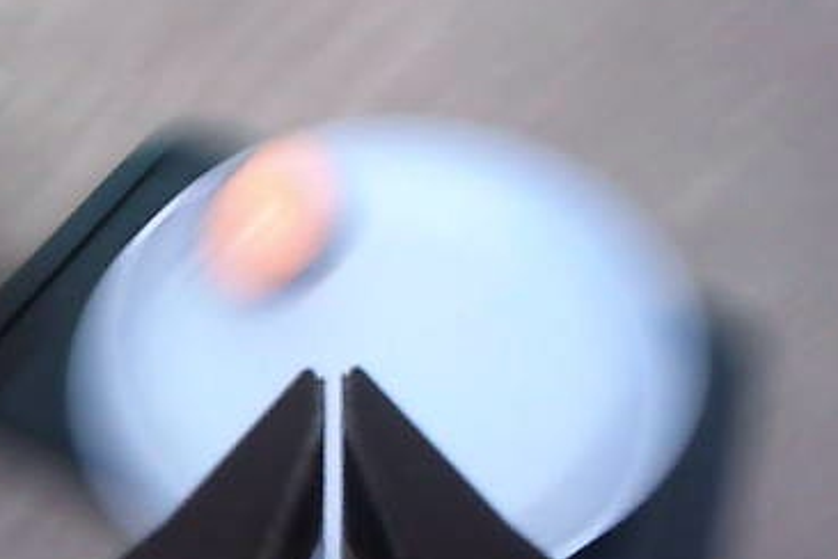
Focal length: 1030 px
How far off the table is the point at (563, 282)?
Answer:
1.5 cm
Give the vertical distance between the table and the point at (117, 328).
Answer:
2.7 cm
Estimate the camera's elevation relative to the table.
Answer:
29.8 cm
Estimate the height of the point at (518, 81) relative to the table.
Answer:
0.0 cm
